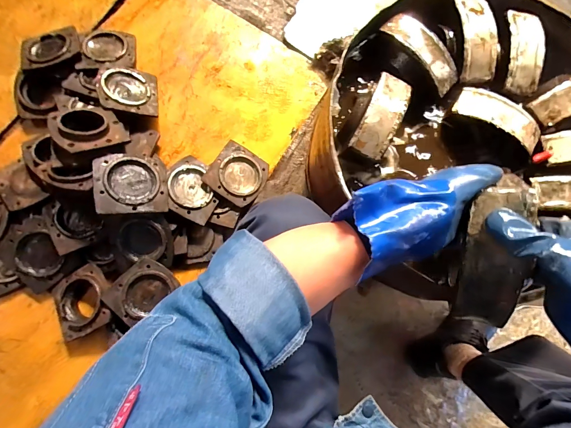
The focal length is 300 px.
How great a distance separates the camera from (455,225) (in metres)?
0.33

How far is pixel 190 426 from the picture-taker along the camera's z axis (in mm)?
175

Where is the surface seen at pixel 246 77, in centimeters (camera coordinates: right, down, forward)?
(-12.2, -42.3, 94.2)

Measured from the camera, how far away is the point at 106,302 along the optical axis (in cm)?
78.7

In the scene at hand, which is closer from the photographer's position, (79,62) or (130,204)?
(130,204)

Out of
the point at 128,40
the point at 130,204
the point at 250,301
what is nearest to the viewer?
the point at 250,301

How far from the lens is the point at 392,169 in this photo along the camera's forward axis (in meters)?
0.54

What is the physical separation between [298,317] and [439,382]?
745mm

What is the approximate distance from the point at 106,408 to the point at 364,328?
72.7 centimetres

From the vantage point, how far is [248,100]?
93.3cm

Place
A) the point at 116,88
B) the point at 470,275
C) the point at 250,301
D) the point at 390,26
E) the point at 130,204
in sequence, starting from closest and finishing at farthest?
the point at 250,301 < the point at 470,275 < the point at 390,26 < the point at 130,204 < the point at 116,88

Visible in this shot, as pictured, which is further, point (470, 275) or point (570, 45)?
point (570, 45)

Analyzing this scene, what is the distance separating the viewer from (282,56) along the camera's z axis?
97.3cm

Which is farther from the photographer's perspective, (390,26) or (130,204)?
(130,204)

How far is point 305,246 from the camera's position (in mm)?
297

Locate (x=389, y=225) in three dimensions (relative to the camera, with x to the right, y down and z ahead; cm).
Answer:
(9.9, 1.1, 29.1)

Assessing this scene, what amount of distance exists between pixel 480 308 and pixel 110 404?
37.4 cm

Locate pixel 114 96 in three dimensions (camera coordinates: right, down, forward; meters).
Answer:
(-0.486, -0.335, 0.865)

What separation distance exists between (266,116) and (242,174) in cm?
20.8

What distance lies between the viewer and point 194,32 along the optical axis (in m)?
0.98

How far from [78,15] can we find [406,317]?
1390 millimetres

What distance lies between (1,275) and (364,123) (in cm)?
117.0

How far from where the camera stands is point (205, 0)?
3.352 feet
